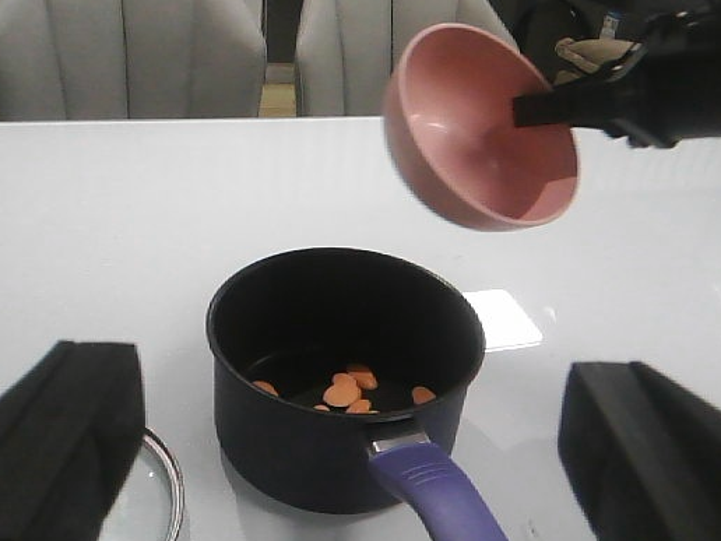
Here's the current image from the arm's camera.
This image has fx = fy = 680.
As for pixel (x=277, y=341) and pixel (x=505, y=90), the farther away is pixel (x=277, y=341).
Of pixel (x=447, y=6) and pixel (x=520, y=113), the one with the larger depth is pixel (x=447, y=6).
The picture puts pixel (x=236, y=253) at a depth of 638 millimeters.
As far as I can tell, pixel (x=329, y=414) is 354 millimeters from the camera.
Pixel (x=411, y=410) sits 363 millimeters from the camera.
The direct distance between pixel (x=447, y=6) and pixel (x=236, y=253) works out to 958 millimeters.
